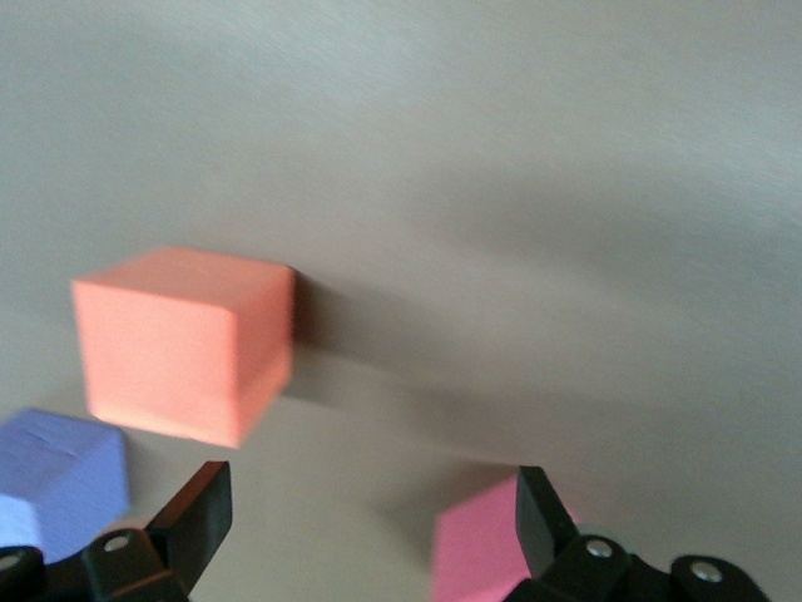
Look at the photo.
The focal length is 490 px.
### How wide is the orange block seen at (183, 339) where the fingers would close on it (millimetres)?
about 90 millimetres

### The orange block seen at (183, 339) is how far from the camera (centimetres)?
about 17.6 centimetres

